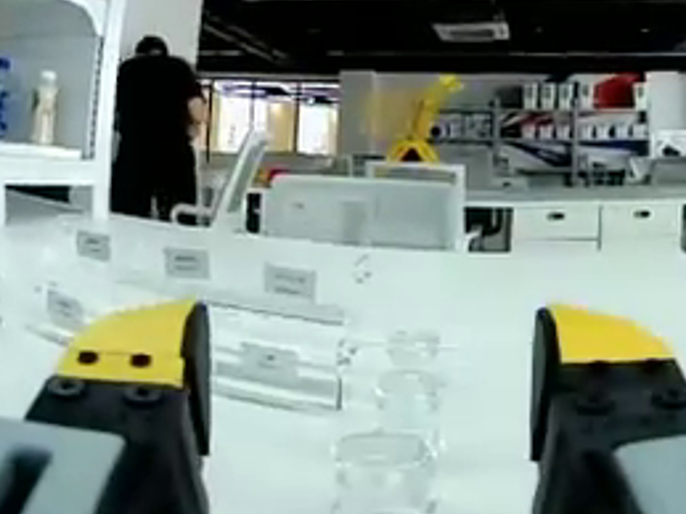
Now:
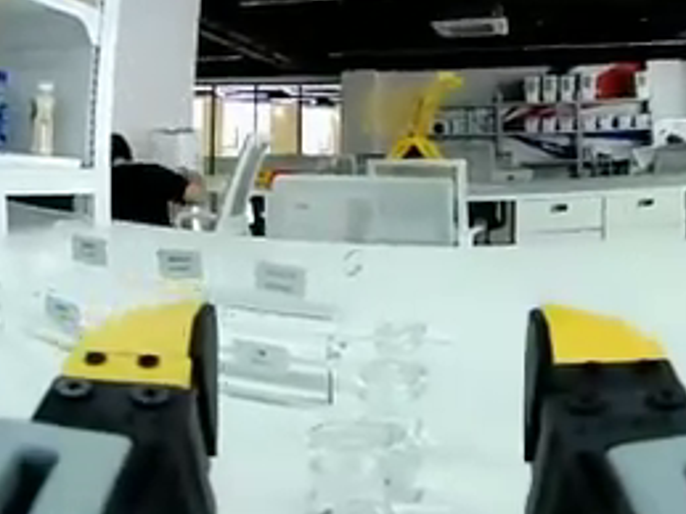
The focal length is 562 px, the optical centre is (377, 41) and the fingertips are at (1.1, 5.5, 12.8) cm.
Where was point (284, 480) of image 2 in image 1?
[299, 488]
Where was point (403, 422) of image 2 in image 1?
[422, 434]
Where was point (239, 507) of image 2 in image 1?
[247, 512]
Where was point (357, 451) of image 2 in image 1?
[383, 465]
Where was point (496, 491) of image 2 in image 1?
[510, 500]
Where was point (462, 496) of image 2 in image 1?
[471, 505]
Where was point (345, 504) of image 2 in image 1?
out of view
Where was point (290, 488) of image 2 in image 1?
[307, 497]
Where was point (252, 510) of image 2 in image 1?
out of view
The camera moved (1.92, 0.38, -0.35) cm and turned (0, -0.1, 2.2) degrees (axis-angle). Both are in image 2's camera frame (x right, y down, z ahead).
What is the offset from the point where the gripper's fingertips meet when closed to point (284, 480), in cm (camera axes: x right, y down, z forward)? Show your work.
Same point in image 1: (299, 488)
Lens distortion: too large to triangulate
Depth by eye ≈ 26.7 cm
Right of the camera ≈ -5.8 cm
Down from the camera ≈ 27.4 cm
From the fingertips = (right, down, depth) − fingertips = (-5.8, 27.4, 26.7) − (1.1, 5.5, 12.8) = (-6.9, 21.9, 13.9) cm
Would closing now pinch that exact spot? no
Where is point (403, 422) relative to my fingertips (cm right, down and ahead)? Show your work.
Same point in image 1: (422, 434)
Lens distortion: too large to triangulate
Depth by eye ≈ 25.8 cm
Right of the camera ≈ 1.4 cm
Down from the camera ≈ 21.1 cm
From the fingertips = (right, down, depth) − fingertips = (1.4, 21.1, 25.8) − (1.1, 5.5, 12.8) = (0.3, 15.6, 13.0) cm
Would closing now pinch that exact spot? no
